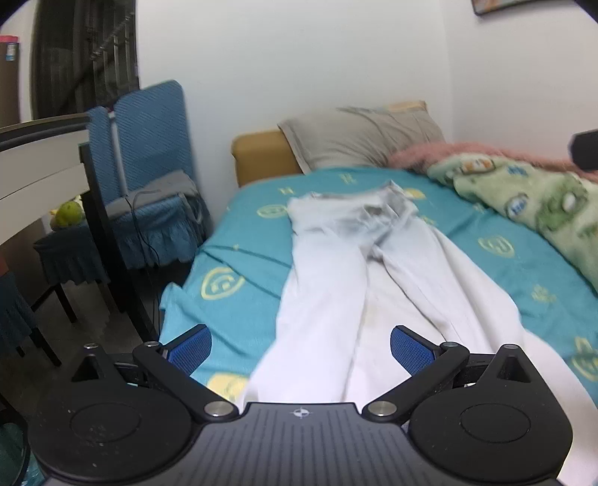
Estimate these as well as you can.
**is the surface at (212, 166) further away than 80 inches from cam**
No.

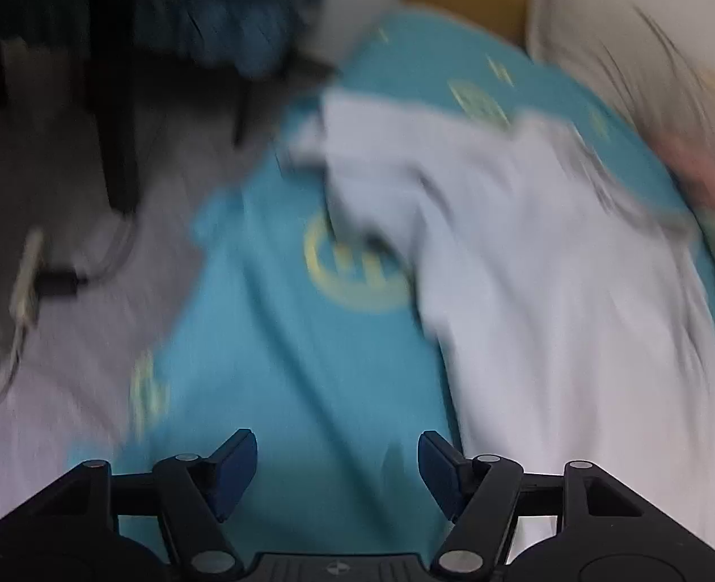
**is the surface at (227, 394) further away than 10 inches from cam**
No.

